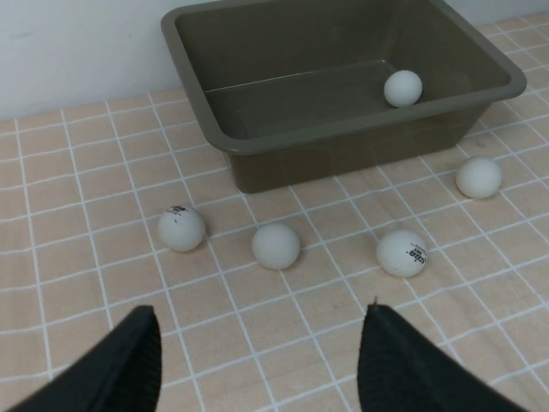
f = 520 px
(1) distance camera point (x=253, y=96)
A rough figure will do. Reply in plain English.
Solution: That's 593 mm.
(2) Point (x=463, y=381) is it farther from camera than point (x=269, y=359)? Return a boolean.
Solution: false
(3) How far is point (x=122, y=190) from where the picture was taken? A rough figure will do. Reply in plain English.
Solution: Depth: 488 mm.
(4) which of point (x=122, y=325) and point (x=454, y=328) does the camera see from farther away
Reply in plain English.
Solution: Point (x=454, y=328) lies farther out.
